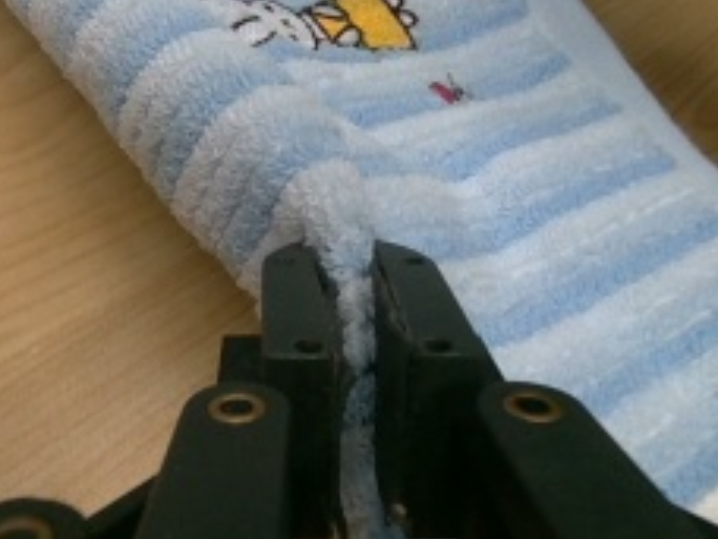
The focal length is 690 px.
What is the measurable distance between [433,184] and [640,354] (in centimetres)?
5.6

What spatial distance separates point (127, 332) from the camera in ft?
0.442

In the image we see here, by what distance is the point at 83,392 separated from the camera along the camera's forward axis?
0.126 m

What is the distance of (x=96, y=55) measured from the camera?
12.1 cm

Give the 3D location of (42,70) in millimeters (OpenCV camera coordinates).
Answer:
(-82, -52, 168)

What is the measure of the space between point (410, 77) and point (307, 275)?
3.85 inches

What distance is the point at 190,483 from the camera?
5.8 cm

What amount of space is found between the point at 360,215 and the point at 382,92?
72 mm

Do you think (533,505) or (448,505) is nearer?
(533,505)

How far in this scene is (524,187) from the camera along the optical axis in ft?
0.558

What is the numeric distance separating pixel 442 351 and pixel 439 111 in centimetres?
10.7

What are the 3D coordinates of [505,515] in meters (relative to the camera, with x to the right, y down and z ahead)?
(0.013, 0.023, 0.066)

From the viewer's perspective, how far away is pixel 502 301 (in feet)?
0.486

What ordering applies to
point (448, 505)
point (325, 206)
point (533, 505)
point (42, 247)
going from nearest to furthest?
point (533, 505) < point (448, 505) < point (325, 206) < point (42, 247)

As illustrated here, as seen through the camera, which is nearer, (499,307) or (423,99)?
(499,307)

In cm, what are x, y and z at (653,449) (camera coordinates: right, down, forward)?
(5.5, 3.4, 13.7)

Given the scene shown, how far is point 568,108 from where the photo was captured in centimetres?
18.4

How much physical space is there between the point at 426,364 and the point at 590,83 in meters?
0.137

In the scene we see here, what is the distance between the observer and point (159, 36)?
0.120 metres

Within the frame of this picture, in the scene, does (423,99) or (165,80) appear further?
(423,99)

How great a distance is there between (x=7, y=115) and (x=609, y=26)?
19.5cm

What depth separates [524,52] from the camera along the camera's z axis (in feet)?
0.621

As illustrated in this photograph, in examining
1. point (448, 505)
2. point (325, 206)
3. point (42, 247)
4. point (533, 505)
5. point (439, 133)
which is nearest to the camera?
point (533, 505)
